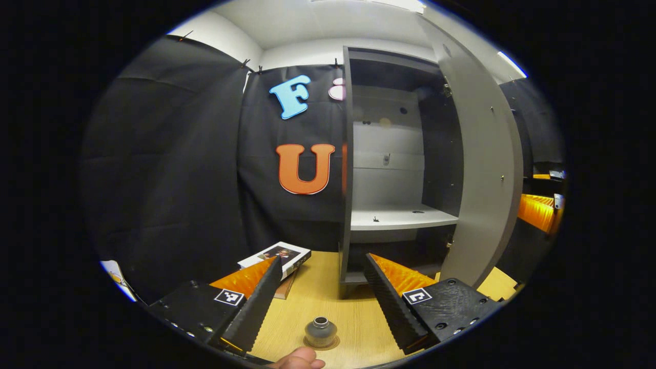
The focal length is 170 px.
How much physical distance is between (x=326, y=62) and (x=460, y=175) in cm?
112.8

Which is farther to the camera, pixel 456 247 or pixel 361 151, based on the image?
pixel 361 151

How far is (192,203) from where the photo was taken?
535mm

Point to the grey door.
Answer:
(484, 168)

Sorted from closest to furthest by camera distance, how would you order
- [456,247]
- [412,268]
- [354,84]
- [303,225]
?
1. [456,247]
2. [412,268]
3. [354,84]
4. [303,225]

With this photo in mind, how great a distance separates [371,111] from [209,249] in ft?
3.436

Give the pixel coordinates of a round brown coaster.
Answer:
[322,345]

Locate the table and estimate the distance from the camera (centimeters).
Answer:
[308,302], 40.1 centimeters

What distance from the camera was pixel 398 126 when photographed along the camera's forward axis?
0.620 metres

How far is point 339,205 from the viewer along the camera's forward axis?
0.779 metres

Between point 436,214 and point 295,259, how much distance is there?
0.497 m

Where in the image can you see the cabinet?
(352, 167)

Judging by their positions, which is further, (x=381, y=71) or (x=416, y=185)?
(x=416, y=185)

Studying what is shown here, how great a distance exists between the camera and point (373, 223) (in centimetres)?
37.6

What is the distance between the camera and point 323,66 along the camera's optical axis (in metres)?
0.827

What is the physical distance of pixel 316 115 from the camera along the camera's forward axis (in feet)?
2.710

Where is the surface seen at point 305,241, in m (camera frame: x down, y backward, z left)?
(0.322, -0.804, 0.110)

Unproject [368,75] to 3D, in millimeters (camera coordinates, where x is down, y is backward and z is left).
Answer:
(-482, -476, -158)

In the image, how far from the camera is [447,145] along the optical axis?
434 millimetres

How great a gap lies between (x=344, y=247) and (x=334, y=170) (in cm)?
49.4

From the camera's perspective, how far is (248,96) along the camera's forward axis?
80.2 cm
